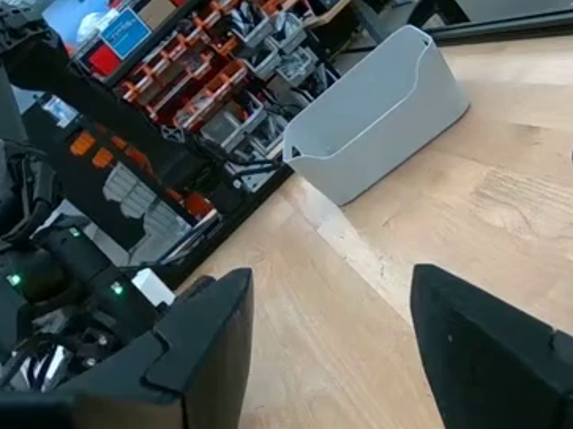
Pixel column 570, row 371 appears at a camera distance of 6.3 centimeters.
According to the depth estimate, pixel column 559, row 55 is 46.2 centimeters from the camera.
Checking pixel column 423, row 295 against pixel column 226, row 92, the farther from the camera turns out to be pixel column 226, row 92.
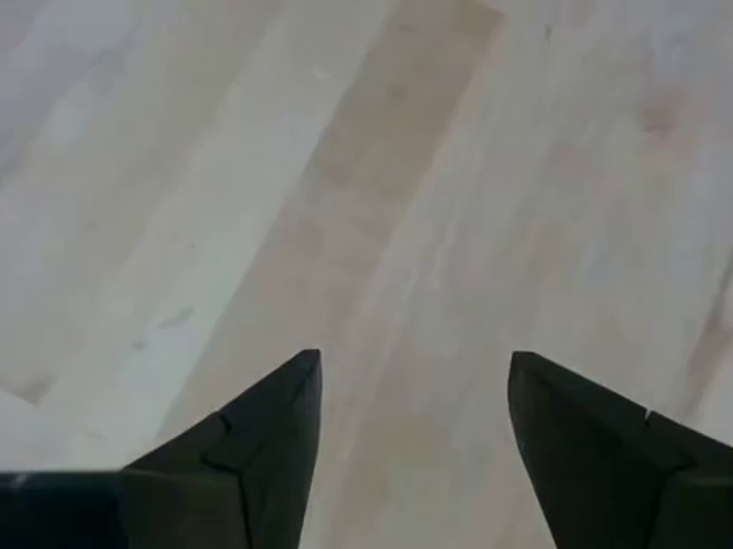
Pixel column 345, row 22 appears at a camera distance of 22.9 centimeters.
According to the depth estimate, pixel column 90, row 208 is 20.7 centimeters from the camera.
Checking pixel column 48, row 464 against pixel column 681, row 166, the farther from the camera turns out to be pixel column 681, row 166.
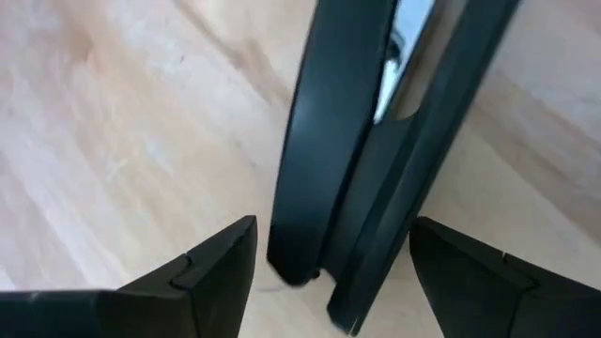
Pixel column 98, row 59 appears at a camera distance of 15.9 centimeters.
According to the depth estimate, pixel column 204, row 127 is 14.0 centimeters from the camera.
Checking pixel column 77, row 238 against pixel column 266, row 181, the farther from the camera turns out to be pixel column 77, row 238.
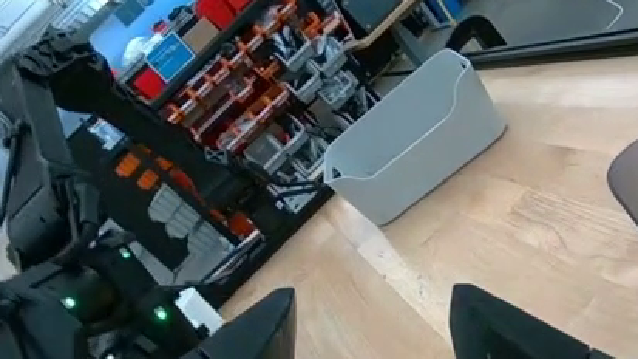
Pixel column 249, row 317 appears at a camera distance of 8.5 centimeters.
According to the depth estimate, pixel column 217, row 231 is 287.2 centimeters from the camera.
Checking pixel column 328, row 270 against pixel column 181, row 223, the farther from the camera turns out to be pixel column 181, row 223.
